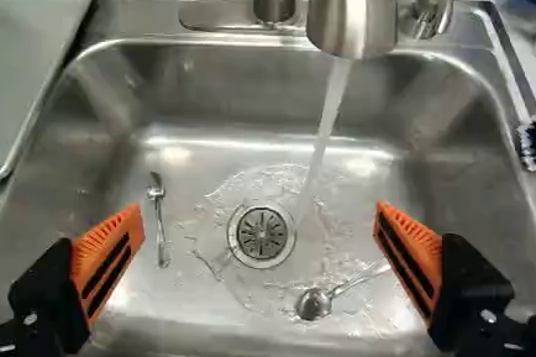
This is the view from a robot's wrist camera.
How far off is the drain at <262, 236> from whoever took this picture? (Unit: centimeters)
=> 49.7 cm
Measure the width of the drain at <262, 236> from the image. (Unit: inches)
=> 4.4 in
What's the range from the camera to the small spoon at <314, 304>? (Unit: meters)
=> 0.445 m
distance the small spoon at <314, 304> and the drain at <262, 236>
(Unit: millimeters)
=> 128 mm
